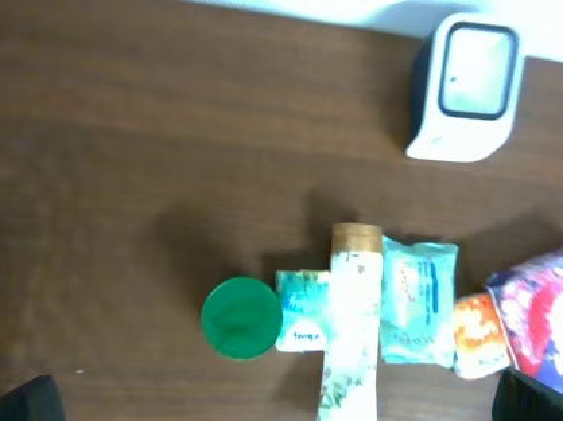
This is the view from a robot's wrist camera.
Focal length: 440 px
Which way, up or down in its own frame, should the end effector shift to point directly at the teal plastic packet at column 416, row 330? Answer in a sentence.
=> To aim directly at the teal plastic packet at column 416, row 330, the end effector must shift, in its own frame, down.
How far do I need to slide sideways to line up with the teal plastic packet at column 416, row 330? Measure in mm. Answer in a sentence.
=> The sideways correction needed to align the end effector with the teal plastic packet at column 416, row 330 is 129 mm to the right.
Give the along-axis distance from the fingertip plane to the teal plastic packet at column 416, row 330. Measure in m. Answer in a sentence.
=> Depth-wise, along the approach, the teal plastic packet at column 416, row 330 lies in front of the fingers by 0.27 m.
